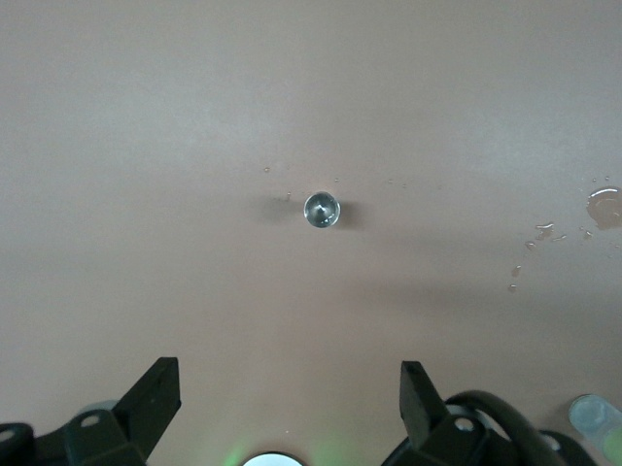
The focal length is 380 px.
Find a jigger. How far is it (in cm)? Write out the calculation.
Position in the image: (321, 208)
Edges: (309, 197), (335, 223)
Span in the image = √((335 − 309)² + (223 − 197)²) = 37 px
Physical span ≈ 5.3 cm
Depth = focal length × physical span / span in the image = 380 × 5.3 / 37 = 54.4 cm
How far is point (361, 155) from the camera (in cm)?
60.7
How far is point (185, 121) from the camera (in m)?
0.60
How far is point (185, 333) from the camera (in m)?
0.67
